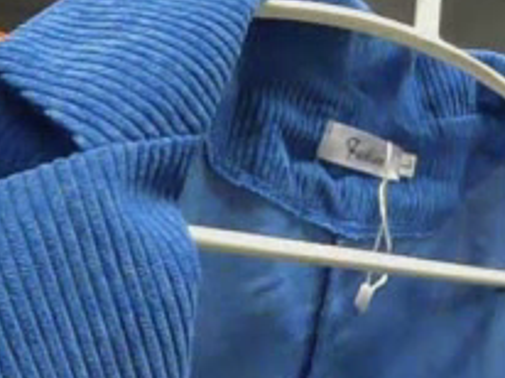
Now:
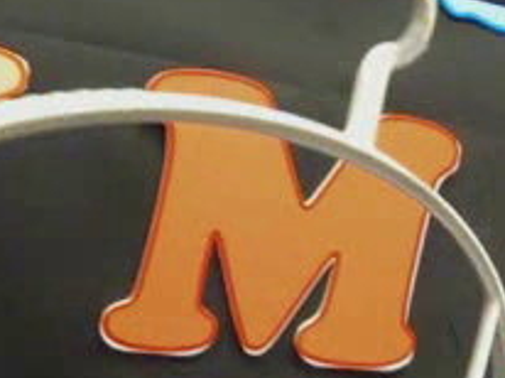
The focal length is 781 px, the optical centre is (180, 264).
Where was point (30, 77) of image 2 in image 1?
hidden
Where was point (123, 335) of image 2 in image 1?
hidden
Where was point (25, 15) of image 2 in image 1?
hidden
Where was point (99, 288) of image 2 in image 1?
hidden
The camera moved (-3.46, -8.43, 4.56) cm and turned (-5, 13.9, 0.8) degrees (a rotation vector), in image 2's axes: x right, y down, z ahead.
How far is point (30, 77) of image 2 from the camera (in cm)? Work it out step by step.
Match in image 1: hidden, so can't triangulate
Depth ≈ 74.1 cm
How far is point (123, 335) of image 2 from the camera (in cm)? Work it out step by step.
Match in image 1: hidden, so can't triangulate
Depth ≈ 78.4 cm
